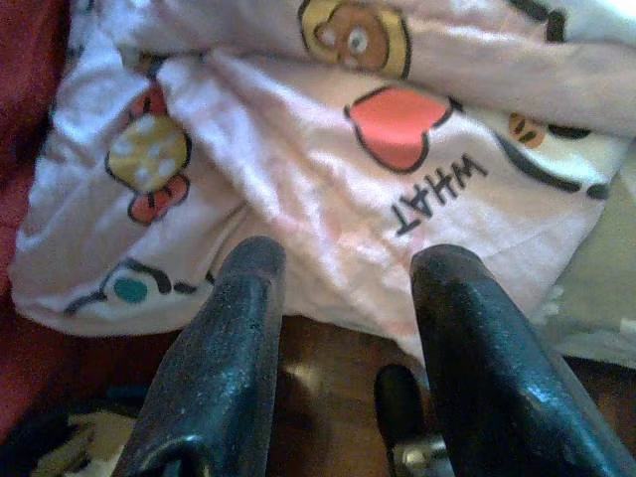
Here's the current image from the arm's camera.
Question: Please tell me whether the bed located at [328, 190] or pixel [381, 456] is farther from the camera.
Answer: pixel [381, 456]

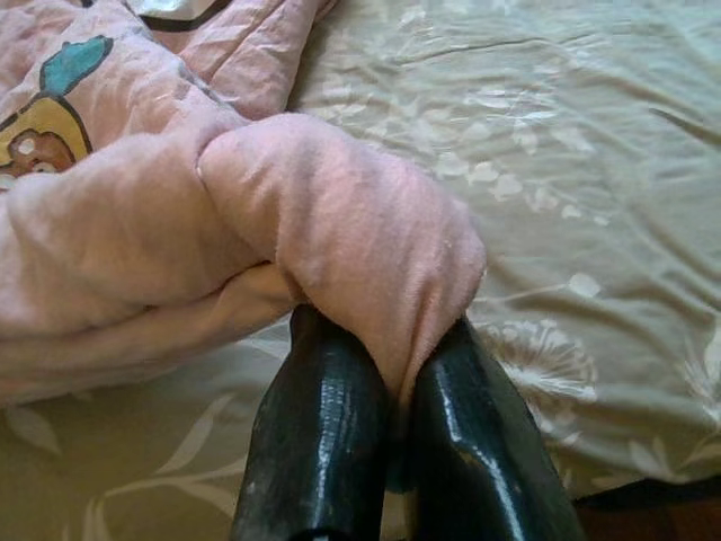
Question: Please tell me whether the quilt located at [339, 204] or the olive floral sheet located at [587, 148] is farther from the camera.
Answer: the olive floral sheet

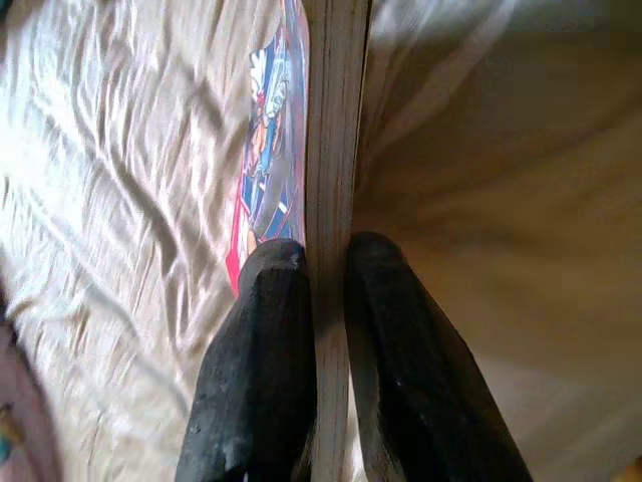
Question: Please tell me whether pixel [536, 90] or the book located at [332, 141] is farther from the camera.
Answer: pixel [536, 90]

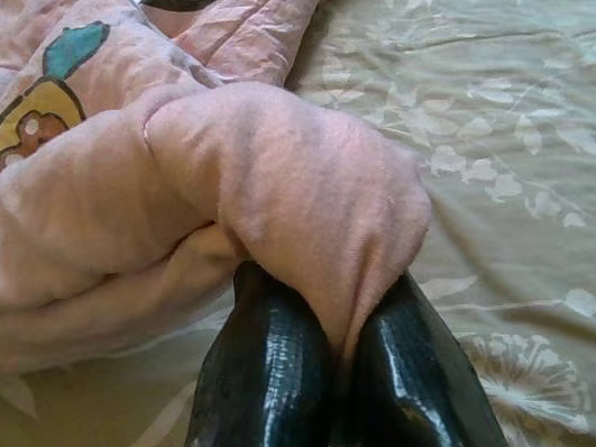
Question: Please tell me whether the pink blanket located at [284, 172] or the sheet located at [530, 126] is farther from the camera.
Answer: the sheet

